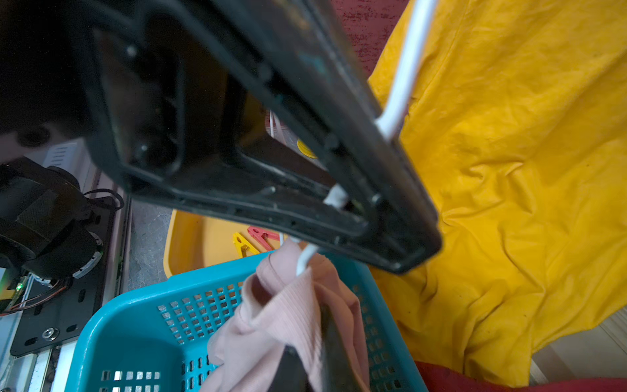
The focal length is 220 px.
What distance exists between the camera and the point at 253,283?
0.327 feet

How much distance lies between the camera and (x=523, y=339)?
26.6cm

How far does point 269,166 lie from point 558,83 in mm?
335

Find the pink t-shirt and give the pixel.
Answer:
[282, 318]

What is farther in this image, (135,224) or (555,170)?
(135,224)

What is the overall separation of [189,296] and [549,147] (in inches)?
17.63

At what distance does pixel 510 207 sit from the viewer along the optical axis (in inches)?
12.93

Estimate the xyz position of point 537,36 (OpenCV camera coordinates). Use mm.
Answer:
(227, -151, 226)

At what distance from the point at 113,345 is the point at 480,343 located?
39.1 centimetres

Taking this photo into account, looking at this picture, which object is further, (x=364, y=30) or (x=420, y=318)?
(x=364, y=30)

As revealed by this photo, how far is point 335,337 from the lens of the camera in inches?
2.68

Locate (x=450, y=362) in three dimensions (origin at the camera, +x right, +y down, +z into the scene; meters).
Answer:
(0.170, 0.193, 0.282)

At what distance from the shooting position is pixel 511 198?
0.325m

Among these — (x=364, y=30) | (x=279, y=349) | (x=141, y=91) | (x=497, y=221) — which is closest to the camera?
(x=141, y=91)

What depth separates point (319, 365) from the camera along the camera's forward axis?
63 millimetres

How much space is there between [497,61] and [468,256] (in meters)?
0.246

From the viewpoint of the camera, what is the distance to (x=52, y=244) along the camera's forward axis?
247mm

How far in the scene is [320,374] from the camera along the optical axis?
6.1 cm
